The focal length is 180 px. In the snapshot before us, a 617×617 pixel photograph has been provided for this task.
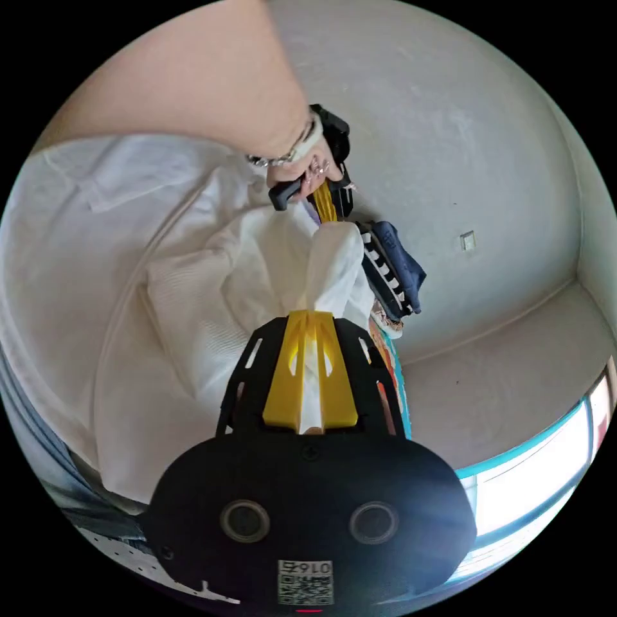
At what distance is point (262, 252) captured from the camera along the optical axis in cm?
24.1

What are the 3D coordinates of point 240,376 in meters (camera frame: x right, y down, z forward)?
(-0.031, 0.027, 0.072)

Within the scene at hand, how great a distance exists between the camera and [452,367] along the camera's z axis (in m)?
1.429

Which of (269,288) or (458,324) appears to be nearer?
(269,288)

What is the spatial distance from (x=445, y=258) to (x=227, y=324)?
1267mm

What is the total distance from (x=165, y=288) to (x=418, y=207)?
110.9 cm

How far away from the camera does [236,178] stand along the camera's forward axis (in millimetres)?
248

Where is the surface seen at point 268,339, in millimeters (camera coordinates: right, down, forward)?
(-22, 13, 91)

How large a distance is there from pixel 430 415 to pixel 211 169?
207.1 cm

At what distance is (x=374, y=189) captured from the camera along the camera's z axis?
76.1cm

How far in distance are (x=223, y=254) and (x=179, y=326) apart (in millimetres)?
83

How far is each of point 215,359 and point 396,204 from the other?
1.048m

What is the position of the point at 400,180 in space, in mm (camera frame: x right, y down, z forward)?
(456, -675, 703)

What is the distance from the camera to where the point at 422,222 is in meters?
0.824

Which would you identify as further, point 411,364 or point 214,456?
point 411,364

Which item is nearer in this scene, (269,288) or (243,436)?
(243,436)

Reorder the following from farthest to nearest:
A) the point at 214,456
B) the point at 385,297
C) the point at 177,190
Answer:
the point at 385,297 > the point at 177,190 > the point at 214,456

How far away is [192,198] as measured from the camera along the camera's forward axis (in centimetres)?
17.4

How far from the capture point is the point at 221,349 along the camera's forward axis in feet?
0.449

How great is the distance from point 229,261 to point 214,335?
0.076 metres

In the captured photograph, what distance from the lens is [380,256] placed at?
65.6 cm

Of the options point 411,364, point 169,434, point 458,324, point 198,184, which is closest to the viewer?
point 169,434

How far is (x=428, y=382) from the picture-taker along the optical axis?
4.955 feet
